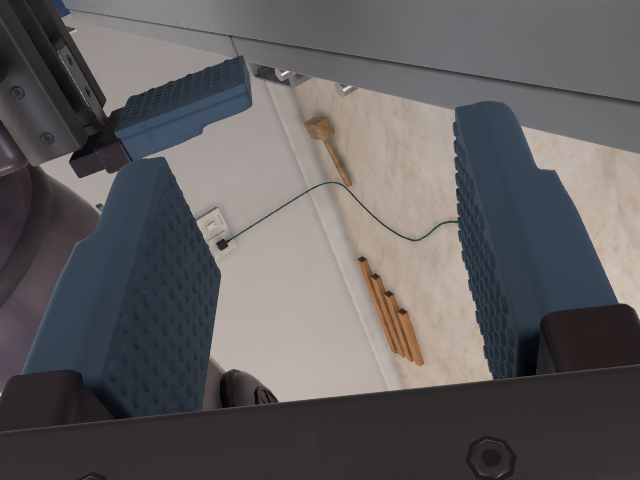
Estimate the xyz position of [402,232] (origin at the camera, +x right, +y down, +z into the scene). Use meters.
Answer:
(0.315, -0.029, 2.301)

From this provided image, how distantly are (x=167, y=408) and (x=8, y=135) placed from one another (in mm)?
150

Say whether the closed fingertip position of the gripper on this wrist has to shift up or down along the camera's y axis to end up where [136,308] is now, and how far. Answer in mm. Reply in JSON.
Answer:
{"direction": "down", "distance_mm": 20}

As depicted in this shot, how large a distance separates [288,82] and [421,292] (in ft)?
3.327

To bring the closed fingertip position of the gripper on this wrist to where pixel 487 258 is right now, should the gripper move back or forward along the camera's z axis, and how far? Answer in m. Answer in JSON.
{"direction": "back", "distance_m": 0.036}

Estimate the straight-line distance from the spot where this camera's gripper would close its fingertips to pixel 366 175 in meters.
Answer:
2.174

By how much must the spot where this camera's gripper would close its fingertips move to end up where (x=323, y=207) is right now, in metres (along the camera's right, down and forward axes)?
(0.015, -0.136, 2.543)

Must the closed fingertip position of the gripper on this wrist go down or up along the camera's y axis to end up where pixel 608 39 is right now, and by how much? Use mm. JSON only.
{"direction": "up", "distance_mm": 49}

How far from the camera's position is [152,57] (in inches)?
82.38

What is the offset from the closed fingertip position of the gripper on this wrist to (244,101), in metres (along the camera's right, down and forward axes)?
(-0.028, -0.042, 0.090)

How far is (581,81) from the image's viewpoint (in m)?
0.190

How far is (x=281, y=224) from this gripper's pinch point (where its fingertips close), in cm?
248.0

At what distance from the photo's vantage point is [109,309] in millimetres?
95

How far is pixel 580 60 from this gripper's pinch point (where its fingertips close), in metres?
0.107

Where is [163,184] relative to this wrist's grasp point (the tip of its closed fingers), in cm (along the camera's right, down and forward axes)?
(-3.1, -0.2, -1.4)

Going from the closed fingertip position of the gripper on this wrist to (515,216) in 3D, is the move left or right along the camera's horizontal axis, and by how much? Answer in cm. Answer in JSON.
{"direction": "right", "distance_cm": 2.9}

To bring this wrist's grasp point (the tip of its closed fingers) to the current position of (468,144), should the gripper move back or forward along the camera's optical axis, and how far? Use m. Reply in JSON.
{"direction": "back", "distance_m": 0.026}

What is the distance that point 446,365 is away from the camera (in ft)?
8.815

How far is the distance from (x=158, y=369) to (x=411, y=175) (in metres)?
1.939

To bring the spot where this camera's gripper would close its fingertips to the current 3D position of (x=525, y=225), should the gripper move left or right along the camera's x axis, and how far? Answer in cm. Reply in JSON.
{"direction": "right", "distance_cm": 2.9}
